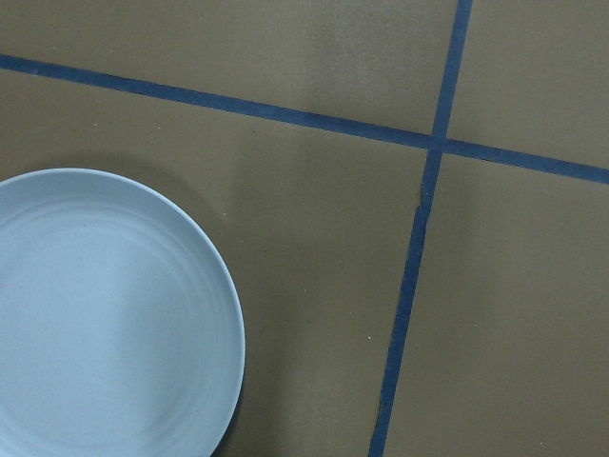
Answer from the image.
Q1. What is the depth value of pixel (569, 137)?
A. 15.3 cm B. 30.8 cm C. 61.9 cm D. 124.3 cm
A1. B

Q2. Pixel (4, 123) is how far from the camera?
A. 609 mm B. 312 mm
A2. B

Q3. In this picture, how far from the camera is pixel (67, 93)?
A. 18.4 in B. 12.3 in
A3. B

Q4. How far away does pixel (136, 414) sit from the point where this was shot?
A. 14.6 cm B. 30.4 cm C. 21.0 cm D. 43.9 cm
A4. B

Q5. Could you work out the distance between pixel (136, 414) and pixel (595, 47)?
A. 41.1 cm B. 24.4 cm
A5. A

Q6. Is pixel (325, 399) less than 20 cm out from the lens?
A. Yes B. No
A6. B

